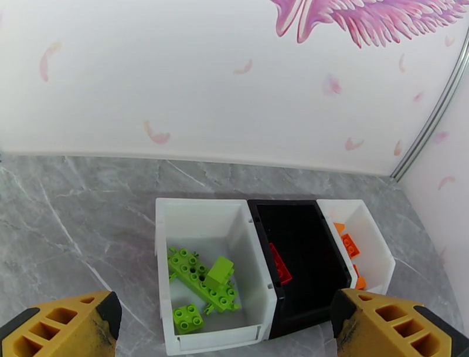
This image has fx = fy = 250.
(1) How much more must the gripper move forward for its fingers to be level with the glossy white tray at x=199, y=204, in centimeters? Round it. Leave out the unit.
Solution: 21
(2) Is the black tray at x=305, y=232 leftward or rightward of the gripper?
Solution: right
(3) depth of the black tray at x=305, y=232
Give it in centimeters. Round it. Leave out the unit.
Solution: 38
(4) How far must I translate sideways so my jaws align with the glossy white tray at x=199, y=204, in centimeters? Round it. Leave out the unit. Count right as positive.
Solution: -4
